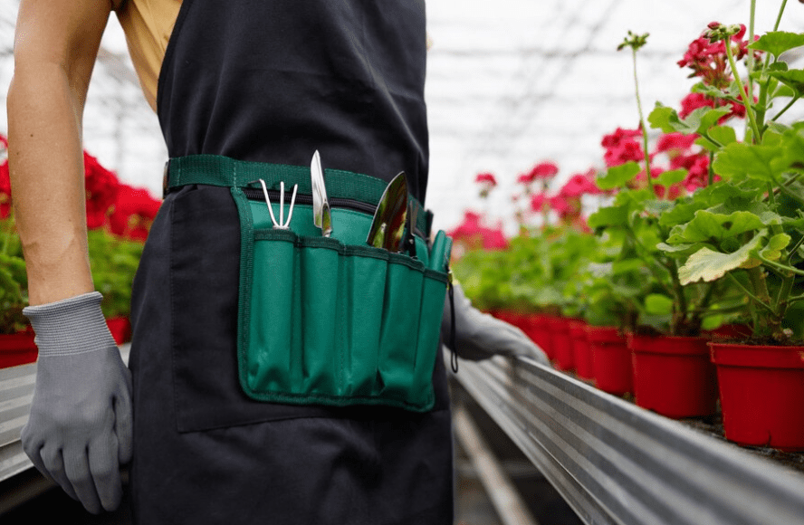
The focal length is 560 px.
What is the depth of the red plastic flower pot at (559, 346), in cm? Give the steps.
Edges: (559, 316), (564, 370)
Real size across the line of sight ≈ 15.7 cm
Size in the image = sqrt((564 - 559)^2 + (370 - 316)^2) = 54 px
Depth = focal length * real size / size in the image = 560 * 15.7 / 54 = 162.8 cm
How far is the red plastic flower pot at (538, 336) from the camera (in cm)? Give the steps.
Edges: (546, 314), (550, 359)
Real size across the line of sight ≈ 15.2 cm
Size in the image = sqrt((550 - 546)^2 + (359 - 314)^2) = 45 px
Depth = focal length * real size / size in the image = 560 * 15.2 / 45 = 189.2 cm
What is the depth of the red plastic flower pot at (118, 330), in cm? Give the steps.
Edges: (118, 316), (118, 345)
Real size across the line of sight ≈ 7.7 cm
Size in the image = 345 - 316 = 29 px
Depth = focal length * real size / size in the image = 560 * 7.7 / 29 = 148.7 cm
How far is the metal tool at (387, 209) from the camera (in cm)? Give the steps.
Edges: (400, 171), (388, 251)
Real size across the line of sight ≈ 11.1 cm
Size in the image = sqrt((400 - 388)^2 + (251 - 171)^2) = 81 px
Depth = focal length * real size / size in the image = 560 * 11.1 / 81 = 76.7 cm
